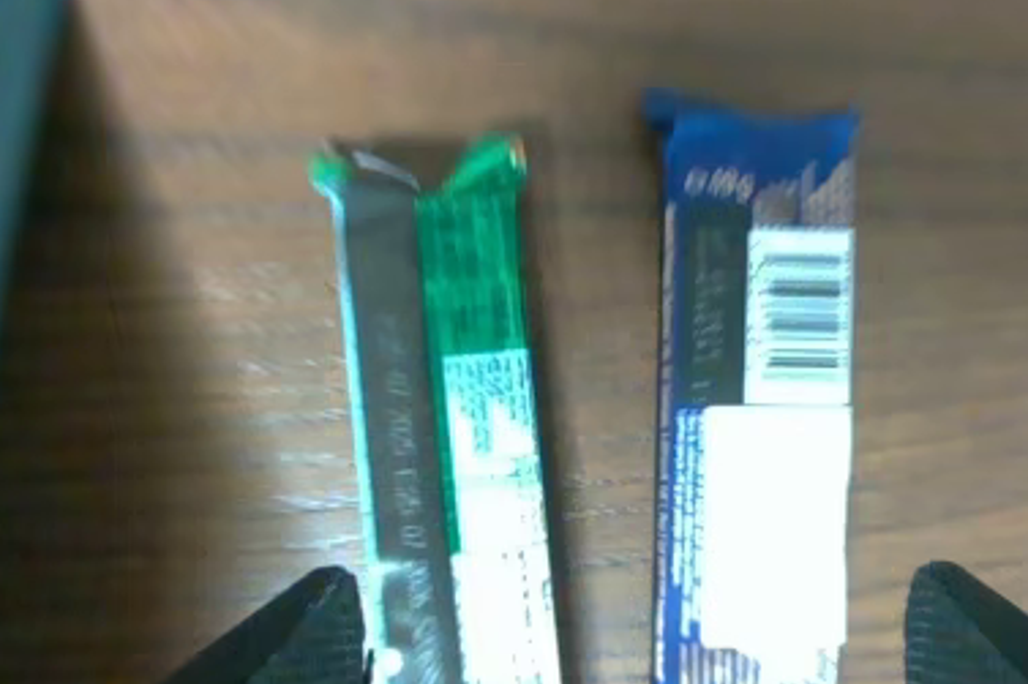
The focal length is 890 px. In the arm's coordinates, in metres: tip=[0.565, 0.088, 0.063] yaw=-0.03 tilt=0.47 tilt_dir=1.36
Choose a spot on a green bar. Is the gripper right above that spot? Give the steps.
Green bar: at (440, 538)
Going straight down, the gripper lands at: (589, 513)
Gap right in the image ≈ -0.027 m
Gap up in the image ≈ -0.003 m
Image right, in the arm's axes = (cos(yaw), sin(yaw)) = (cos(-0.03), sin(-0.03)) = (1.000, -0.030)
Image up, in the arm's axes = (-sin(yaw), cos(yaw)) = (0.030, 1.000)
Move = gap right × image right + gap up × image up = -0.027 × (1.000, -0.030) + (-0.003) × (0.030, 1.000) = (-0.027, -0.002) m
Goal = tip + move = (0.565, 0.088) + (-0.027, -0.002) = (0.538, 0.086) m
Distance to move = √((-0.027)² + (-0.002)²) = 0.027 m
Lined up (within 0.02 m)? 0.027 ≥ 0.02, so no
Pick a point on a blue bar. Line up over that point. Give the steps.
Blue bar: at (764, 453)
Going straight down, the gripper lands at: (589, 513)
Gap right in the image ≈ 0.030 m
Gap up in the image ≈ 0.013 m
Image right, in the arm's axes = (cos(yaw), sin(yaw)) = (cos(-0.03), sin(-0.03)) = (1.000, -0.030)
Image up, in the arm's axes = (-sin(yaw), cos(yaw)) = (0.030, 1.000)
Move = gap right × image right + gap up × image up = 0.030 × (1.000, -0.030) + 0.013 × (0.030, 1.000) = (0.030, 0.012) m
Goal = tip + move = (0.565, 0.088) + (0.030, 0.012) = (0.595, 0.100) m
Distance to move = √(0.030² + 0.012²) = 0.032 m
Lined up before moving (within 0.02 m)? 0.032 ≥ 0.02, so no
